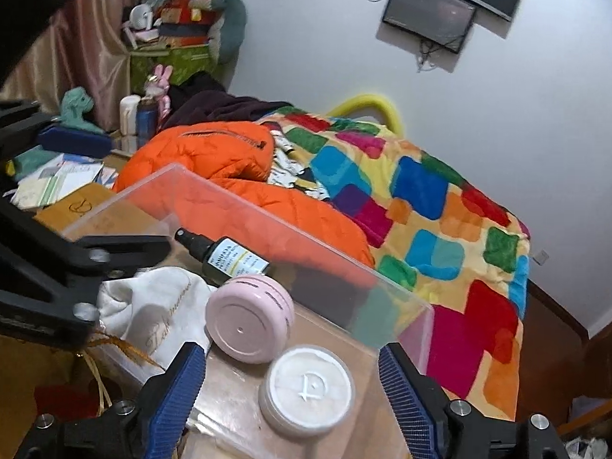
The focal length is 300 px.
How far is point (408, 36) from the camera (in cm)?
99.7
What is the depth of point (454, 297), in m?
0.497
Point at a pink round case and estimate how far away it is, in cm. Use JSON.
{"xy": [250, 313], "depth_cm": 18.7}
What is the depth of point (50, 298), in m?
0.078
